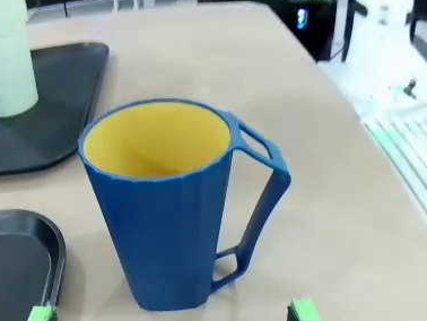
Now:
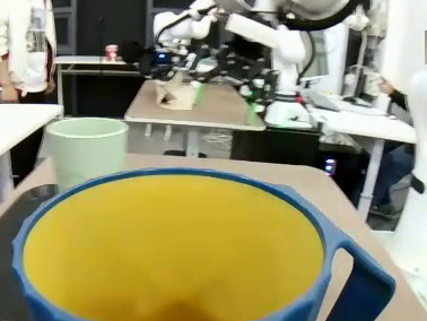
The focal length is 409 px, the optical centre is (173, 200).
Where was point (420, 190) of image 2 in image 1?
[364, 14]
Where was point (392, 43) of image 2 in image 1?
out of view
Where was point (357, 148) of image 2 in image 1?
out of view
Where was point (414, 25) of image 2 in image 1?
out of view
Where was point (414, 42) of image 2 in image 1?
out of view
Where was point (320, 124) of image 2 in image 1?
out of view
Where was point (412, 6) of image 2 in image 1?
out of view
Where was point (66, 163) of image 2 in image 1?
out of view
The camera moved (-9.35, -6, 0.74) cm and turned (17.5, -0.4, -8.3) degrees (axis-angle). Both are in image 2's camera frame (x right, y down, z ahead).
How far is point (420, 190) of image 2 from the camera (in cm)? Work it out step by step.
Match in image 1: (364, 14)
Lens distortion: too large to triangulate
Depth by eye ≈ 69.8 cm
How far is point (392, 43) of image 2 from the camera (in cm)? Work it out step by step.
Match in image 1: out of view, so can't triangulate
Depth by eye ≈ 406.4 cm
